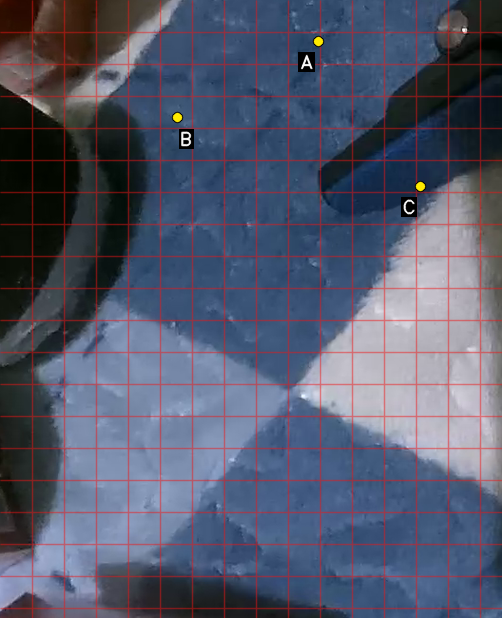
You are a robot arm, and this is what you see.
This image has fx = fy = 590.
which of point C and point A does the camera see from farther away point A
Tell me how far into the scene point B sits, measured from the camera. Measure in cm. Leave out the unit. 13.7
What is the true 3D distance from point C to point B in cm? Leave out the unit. 6.2
